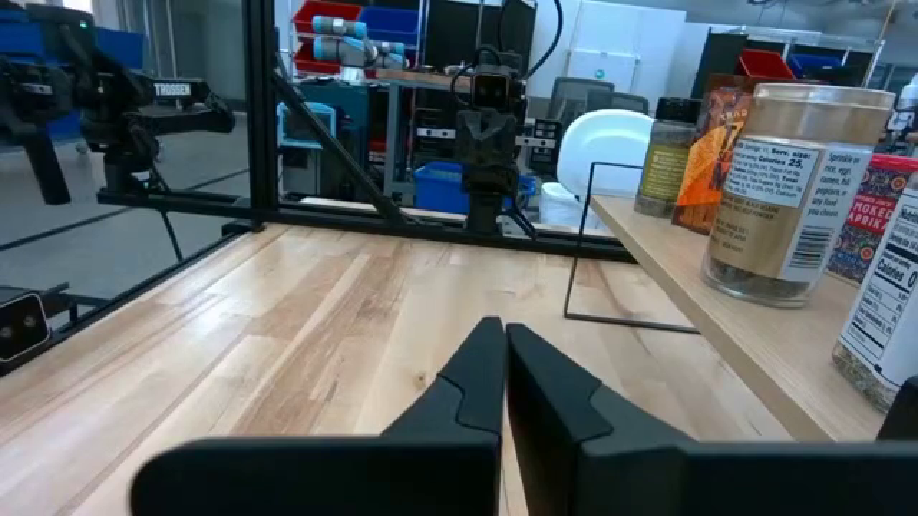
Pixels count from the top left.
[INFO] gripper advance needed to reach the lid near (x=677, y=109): 33.4 cm
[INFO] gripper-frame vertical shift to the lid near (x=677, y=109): up by 3.9 cm
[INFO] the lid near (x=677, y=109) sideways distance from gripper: right by 18.0 cm
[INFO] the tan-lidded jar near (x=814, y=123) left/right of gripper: right
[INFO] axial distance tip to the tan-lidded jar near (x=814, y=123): 13.1 cm
